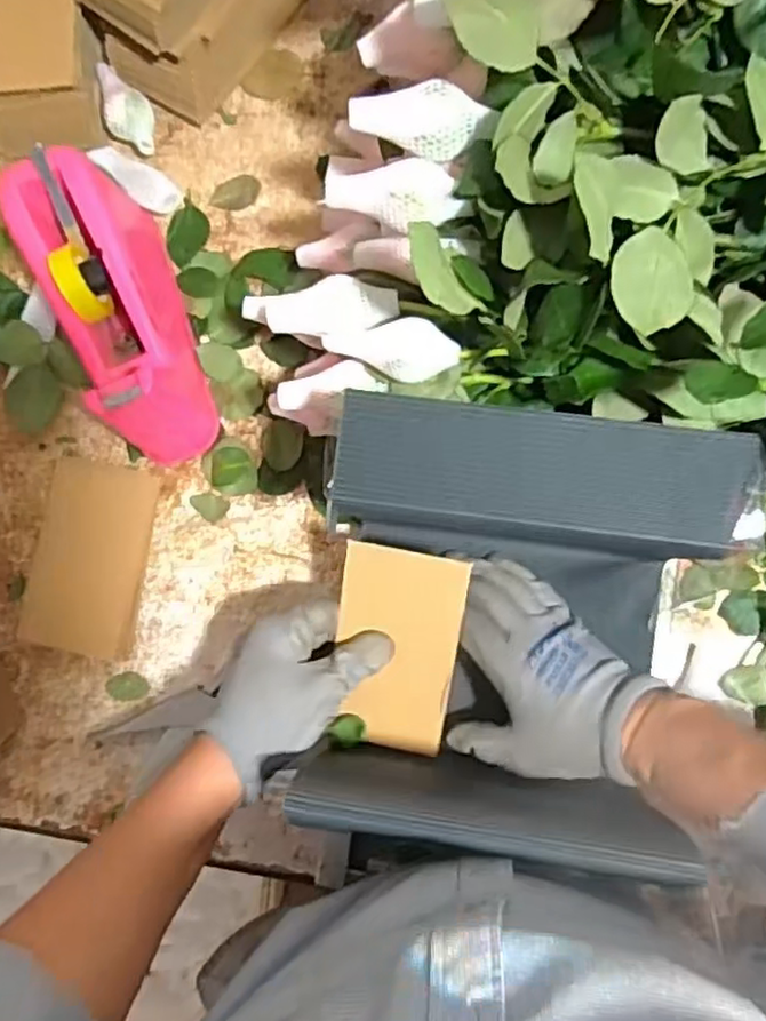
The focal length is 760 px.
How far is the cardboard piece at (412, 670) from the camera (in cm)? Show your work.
Edge pixels: (410, 552), (379, 746)
Real size ≈ 12.9 cm
Apparent size = sqrt((410 - 379)^2 + (746 - 552)^2) = 196 px
Depth = focal length * real size / apparent size = 760 * 12.9 / 196 = 50.0 cm
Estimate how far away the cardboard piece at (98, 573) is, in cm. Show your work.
Edge pixels: (106, 462), (70, 656)
Real size ≈ 15.1 cm
Apparent size = sqrt((106 - 70)^2 + (656 - 462)^2) = 197 px
Depth = focal length * real size / apparent size = 760 * 15.1 / 197 = 58.3 cm
